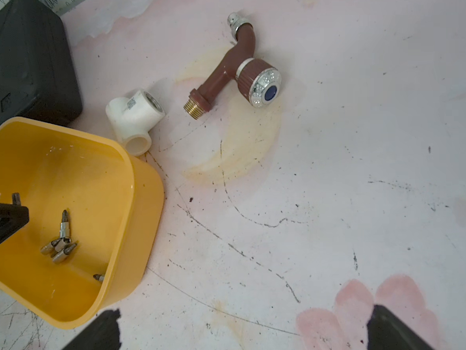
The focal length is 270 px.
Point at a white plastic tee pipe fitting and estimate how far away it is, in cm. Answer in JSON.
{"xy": [134, 115], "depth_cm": 29.0}
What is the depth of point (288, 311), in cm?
23.1
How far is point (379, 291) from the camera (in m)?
0.21
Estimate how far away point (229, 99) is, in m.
0.29
